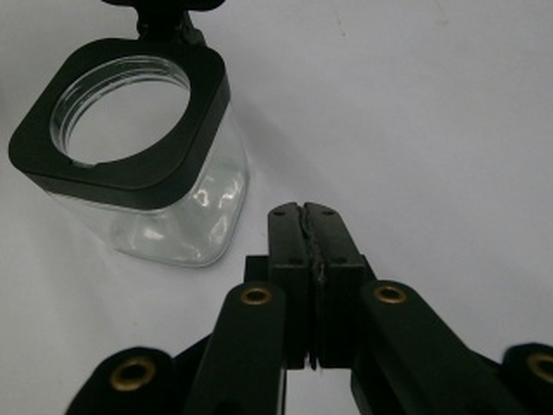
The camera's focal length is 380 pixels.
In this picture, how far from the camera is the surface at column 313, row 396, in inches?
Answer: About 6.4 inches from the camera.
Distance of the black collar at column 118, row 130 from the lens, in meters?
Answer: 0.173 meters from the camera.
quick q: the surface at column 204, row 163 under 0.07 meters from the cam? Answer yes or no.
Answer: no
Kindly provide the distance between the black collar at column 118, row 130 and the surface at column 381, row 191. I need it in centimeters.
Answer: Estimated: 13.9 centimeters.
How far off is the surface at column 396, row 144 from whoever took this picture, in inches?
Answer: Roughly 8.8 inches from the viewpoint.
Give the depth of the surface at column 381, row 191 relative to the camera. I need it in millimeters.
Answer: Somewhere near 210 millimeters.
